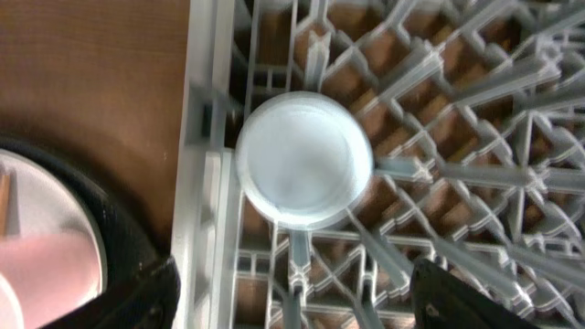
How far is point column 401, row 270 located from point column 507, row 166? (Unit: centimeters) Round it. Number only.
14
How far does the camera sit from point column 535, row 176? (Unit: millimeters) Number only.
136
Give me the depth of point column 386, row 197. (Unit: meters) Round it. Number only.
0.23
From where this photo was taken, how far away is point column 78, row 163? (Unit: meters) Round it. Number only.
0.24
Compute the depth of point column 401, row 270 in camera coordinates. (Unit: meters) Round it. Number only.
0.14
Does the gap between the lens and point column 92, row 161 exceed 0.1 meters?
Yes.
